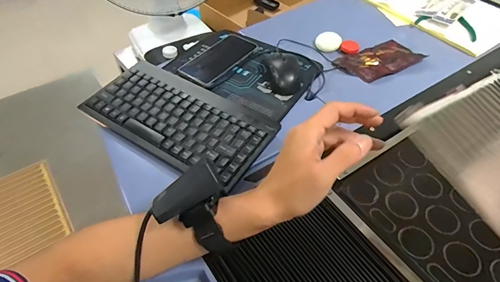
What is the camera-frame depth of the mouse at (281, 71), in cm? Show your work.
Edge pixels: (283, 52), (283, 95)
True size across the view ~ 7.8 cm
Apparent size = 95 - 52 = 43 px
Focal length ~ 330 px
Depth = focal length * true size / apparent size = 330 * 7.8 / 43 = 59.9 cm
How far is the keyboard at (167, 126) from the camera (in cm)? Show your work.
Edge pixels: (101, 88), (256, 158)
True size across the view ~ 26.6 cm
Apparent size = sqrt((256 - 101)**2 + (158 - 88)**2) = 170 px
Depth = focal length * true size / apparent size = 330 * 26.6 / 170 = 51.6 cm
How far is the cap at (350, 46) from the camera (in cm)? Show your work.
Edge pixels: (339, 47), (359, 47)
True size across the view ~ 4.4 cm
Apparent size = 359 - 339 = 20 px
Depth = focal length * true size / apparent size = 330 * 4.4 / 20 = 72.6 cm
